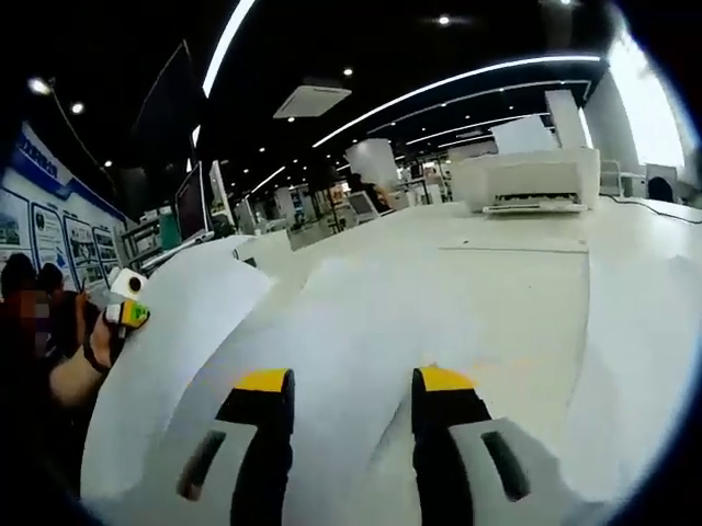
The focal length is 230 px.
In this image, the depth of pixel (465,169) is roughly 503 millimeters.
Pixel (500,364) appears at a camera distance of 110 millimeters.
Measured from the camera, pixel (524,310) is 146 millimeters away.
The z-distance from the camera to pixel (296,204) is 4880 millimeters.
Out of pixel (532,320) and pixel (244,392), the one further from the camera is pixel (532,320).
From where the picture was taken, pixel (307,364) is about 169 millimeters away.
